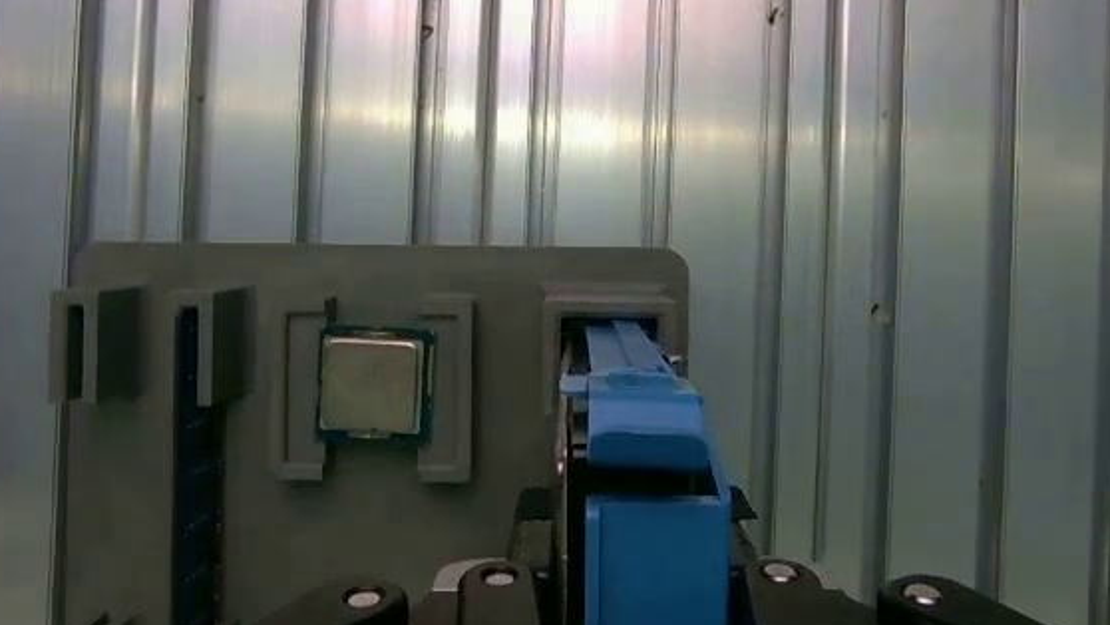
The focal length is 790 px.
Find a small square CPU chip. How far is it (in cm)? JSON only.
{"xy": [374, 369], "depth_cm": 25.0}
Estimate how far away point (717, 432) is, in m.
0.269
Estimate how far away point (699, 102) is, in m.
0.274
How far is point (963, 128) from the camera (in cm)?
27.4
